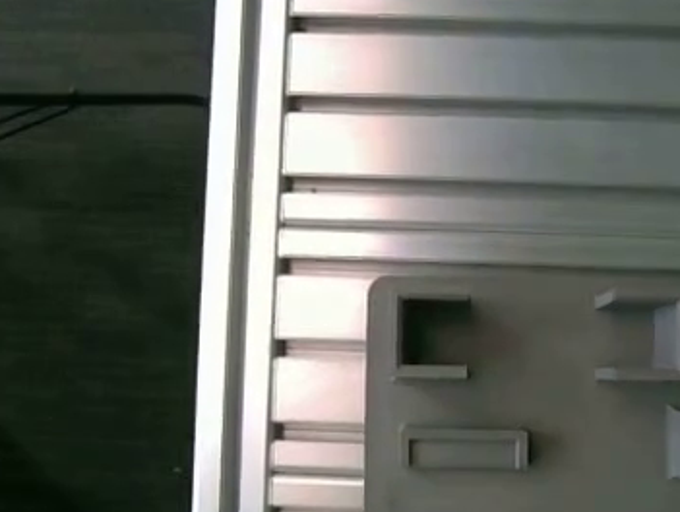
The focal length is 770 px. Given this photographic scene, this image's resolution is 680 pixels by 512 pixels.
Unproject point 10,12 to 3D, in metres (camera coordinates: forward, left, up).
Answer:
(1.404, 0.546, 0.403)

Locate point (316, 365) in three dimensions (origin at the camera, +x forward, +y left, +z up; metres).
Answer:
(0.373, 0.011, -0.053)

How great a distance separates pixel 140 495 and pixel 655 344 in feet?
3.500

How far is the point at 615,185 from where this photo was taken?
1.194 ft

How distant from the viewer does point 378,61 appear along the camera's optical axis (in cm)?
38.9

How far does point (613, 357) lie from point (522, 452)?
0.206ft

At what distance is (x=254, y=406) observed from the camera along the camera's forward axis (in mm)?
374

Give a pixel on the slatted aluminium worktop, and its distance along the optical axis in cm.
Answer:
[593, 51], 37.4 cm

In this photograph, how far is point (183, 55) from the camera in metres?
1.346

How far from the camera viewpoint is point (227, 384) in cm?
37.7

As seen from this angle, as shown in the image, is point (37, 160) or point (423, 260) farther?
point (37, 160)

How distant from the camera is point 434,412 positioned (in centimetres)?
35.4

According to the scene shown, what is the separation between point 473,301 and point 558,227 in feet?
0.182

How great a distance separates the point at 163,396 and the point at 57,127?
0.480 meters

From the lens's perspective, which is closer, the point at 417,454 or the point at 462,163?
the point at 417,454

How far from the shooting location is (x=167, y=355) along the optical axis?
4.157 ft

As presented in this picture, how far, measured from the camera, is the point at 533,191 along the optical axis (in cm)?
37.0

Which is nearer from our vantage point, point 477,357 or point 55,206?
point 477,357
